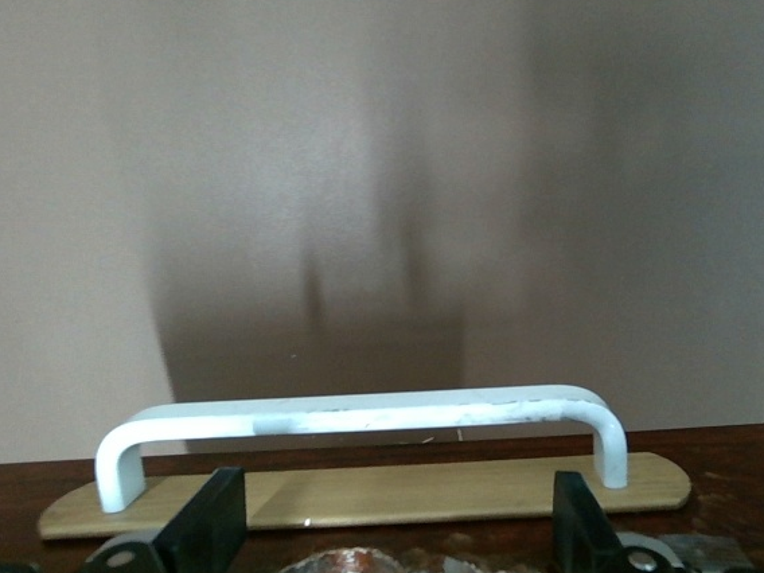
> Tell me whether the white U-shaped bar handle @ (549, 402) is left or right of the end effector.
Right.
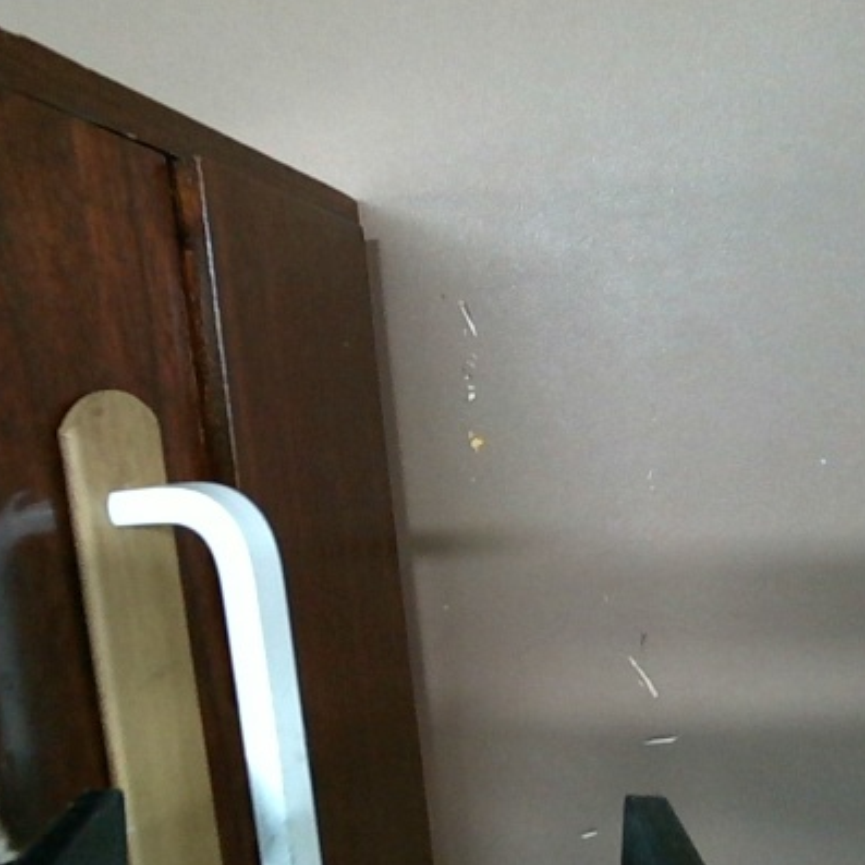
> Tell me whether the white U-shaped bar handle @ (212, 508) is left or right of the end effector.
Left.
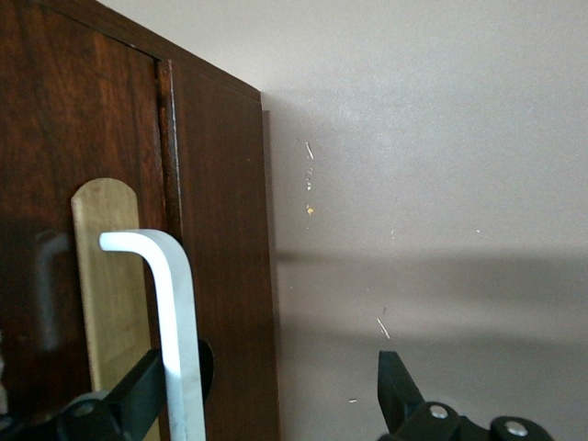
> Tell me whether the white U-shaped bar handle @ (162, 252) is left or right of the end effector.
Left.
